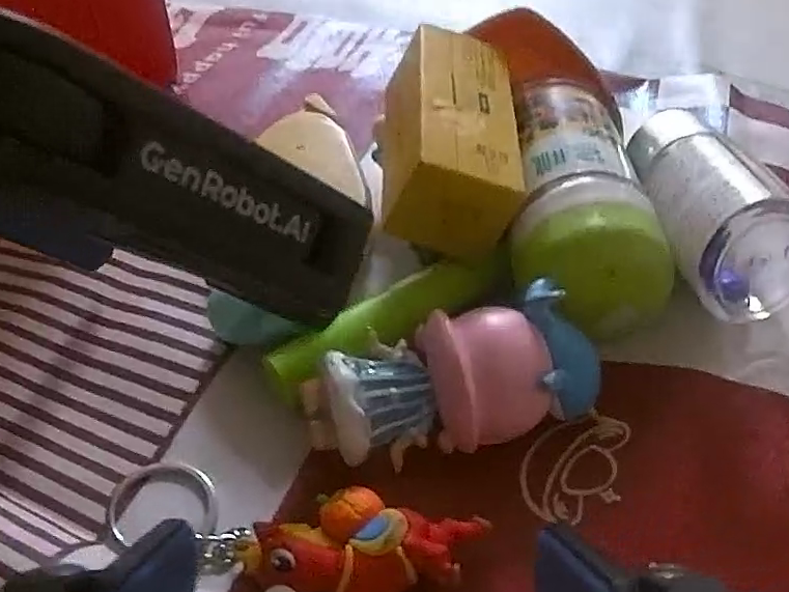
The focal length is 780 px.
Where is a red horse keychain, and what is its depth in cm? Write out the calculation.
Position in the image: (354, 569)
Edge pixels: (259, 524), (432, 591)
Size in pixels = √((432 − 259)² + (591 − 524)²) = 186 px
Actual size ≈ 4.3 cm
Depth = focal length × actual size / size in pixels = 780 × 4.3 / 186 = 18.0 cm
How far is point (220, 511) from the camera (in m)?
0.192
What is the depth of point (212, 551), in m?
0.183
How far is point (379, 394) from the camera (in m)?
0.187
